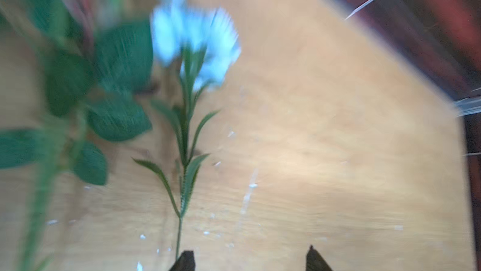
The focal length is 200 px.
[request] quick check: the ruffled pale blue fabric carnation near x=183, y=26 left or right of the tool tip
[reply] Left
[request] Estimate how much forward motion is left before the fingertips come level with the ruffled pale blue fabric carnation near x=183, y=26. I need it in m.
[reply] Approximately 0.110 m
